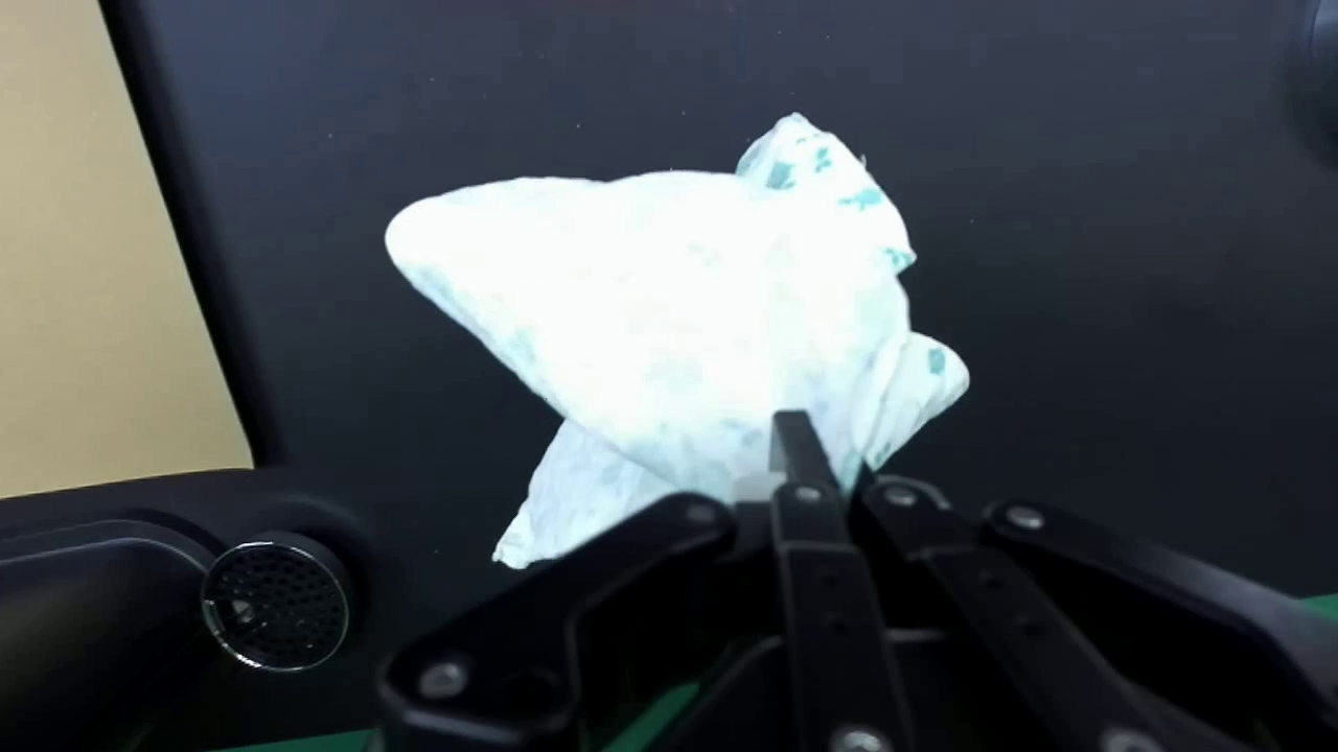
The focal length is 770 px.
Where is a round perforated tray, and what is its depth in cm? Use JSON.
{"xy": [277, 602], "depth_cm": 47.9}
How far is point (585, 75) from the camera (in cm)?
41.3
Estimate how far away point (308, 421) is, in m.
0.465
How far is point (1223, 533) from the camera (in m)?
0.498
